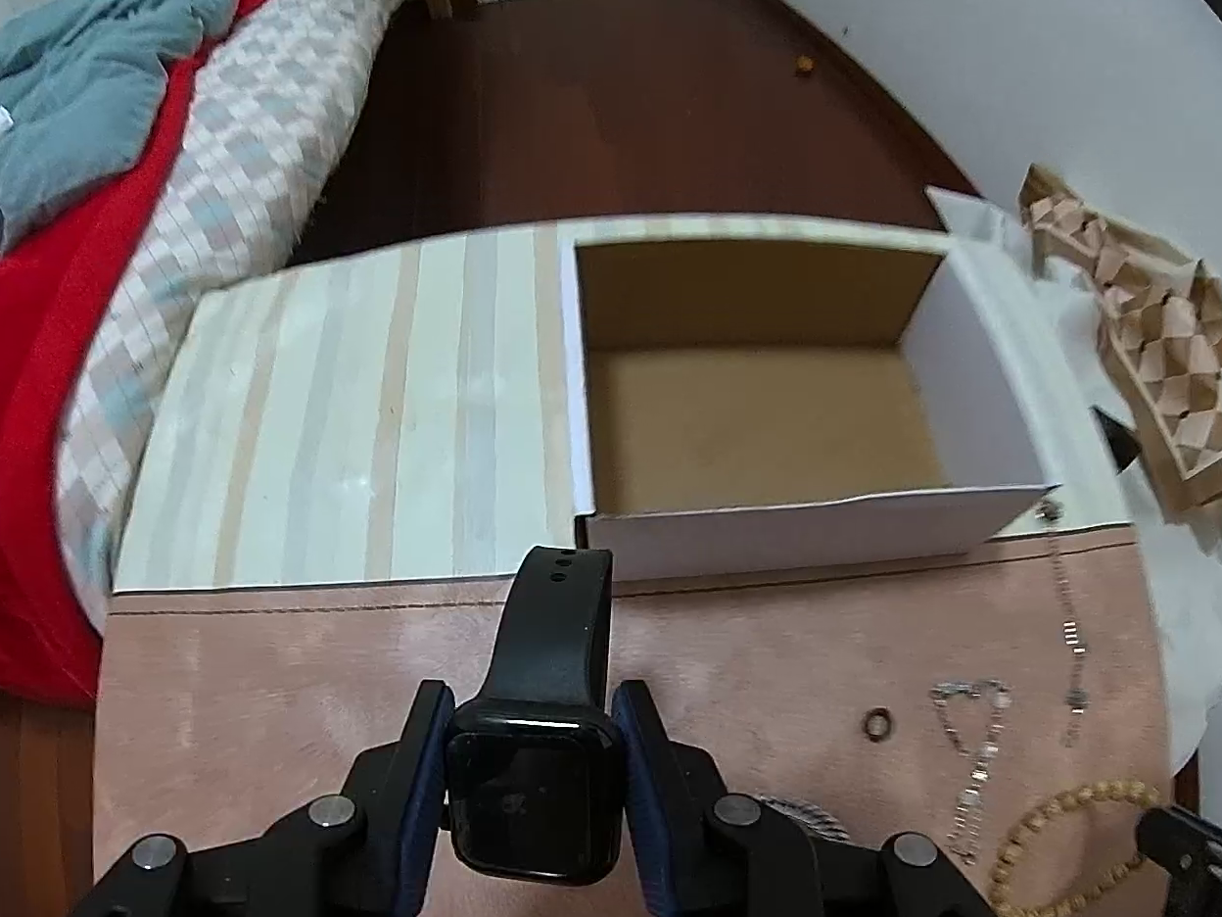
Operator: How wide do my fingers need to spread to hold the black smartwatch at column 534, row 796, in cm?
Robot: 2.7 centimetres
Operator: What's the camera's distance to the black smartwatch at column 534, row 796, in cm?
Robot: 10.0 centimetres
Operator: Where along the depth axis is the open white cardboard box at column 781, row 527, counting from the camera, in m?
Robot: 0.183 metres
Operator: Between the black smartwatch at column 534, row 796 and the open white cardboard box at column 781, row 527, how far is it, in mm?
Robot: 125 millimetres
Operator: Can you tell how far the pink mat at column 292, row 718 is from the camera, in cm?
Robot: 23.4 centimetres
